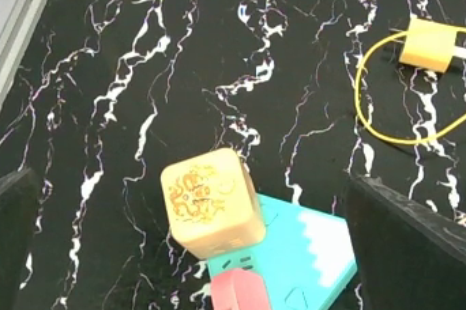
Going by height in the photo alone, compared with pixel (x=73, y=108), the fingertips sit lower.
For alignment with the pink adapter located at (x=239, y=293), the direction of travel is right.
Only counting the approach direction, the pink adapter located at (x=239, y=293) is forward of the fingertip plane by 47 mm.
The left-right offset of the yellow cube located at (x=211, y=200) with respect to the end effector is 9 mm right.
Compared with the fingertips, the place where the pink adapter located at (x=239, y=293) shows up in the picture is lower.
